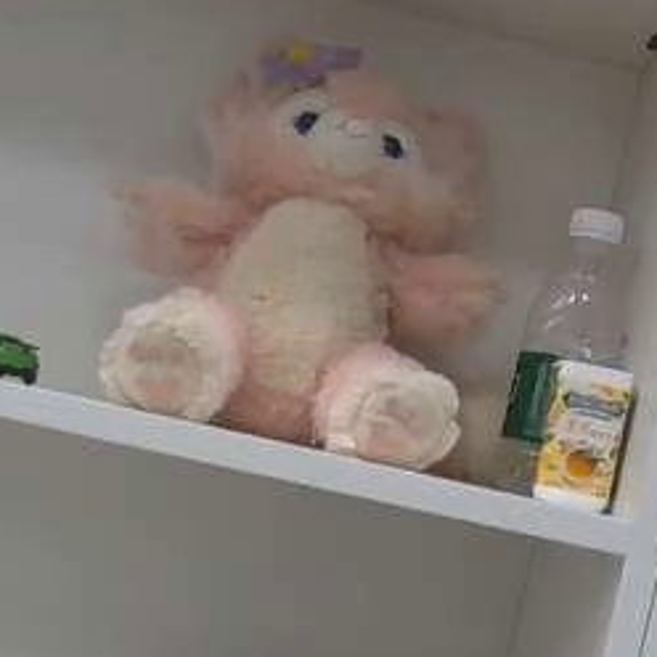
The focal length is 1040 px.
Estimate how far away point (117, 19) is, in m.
0.74
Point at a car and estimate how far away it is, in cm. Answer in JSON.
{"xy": [1, 356], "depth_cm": 55.6}
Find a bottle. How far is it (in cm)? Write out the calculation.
Position in the image: (570, 319)
Endpoints: (521, 341), (621, 367)
Size in pixels = sqrt((621 - 521)**2 + (367 - 341)**2) = 103 px
Real size ~ 6.2 cm
Distance = focal length * real size / size in pixels = 1040 * 6.2 / 103 = 62.6 cm
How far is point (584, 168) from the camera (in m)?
0.76
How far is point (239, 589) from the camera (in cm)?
76.4
